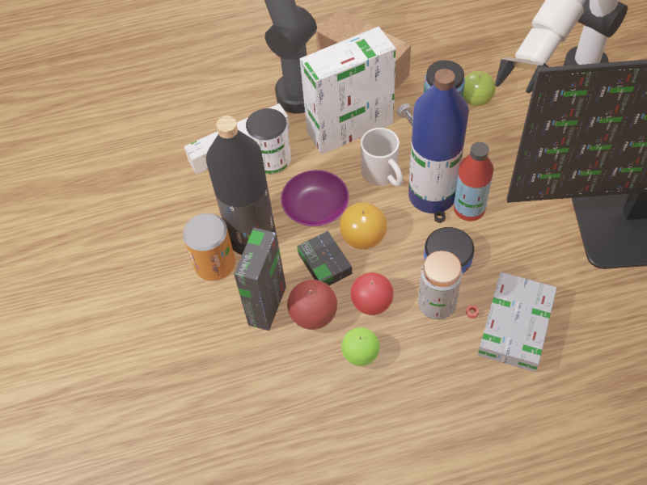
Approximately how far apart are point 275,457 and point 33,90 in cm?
93.2

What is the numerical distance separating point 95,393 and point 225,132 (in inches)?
19.00

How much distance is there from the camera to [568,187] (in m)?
1.366

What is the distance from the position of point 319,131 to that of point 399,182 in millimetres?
180

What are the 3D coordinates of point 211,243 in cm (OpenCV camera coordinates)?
(-18.4, 0.2, 137.6)

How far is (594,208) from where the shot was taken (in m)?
1.495

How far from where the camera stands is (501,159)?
1573 mm

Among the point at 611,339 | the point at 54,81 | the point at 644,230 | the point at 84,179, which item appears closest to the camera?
the point at 611,339

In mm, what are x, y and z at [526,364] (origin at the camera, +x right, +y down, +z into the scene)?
(322, 193, 1334)

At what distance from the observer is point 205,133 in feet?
5.384

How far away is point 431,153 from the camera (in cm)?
137.2

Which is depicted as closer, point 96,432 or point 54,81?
point 96,432

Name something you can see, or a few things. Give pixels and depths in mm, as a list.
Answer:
- bottle [437, 145]: 1349 mm
- bolt [405, 112]: 1620 mm
- box [348, 89]: 1485 mm

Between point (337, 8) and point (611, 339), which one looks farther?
point (337, 8)

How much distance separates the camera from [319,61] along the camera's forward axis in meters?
1.450

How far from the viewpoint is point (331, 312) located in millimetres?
1365

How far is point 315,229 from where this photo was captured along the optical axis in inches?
59.48

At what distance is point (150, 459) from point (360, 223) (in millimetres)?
511
